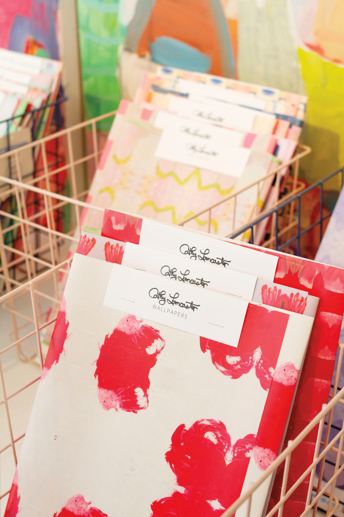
how far the pink pastel pattern paper at (164, 178) from the point at (169, 303)
392 mm.
In this picture, how far from the camera is the point at (169, 303)?
658 mm.
When you look at this photo, can you tell me which of the two, the pink pastel pattern paper at (164, 178) or the point at (95, 277), is positioned farther away from the camera that took it?
The pink pastel pattern paper at (164, 178).
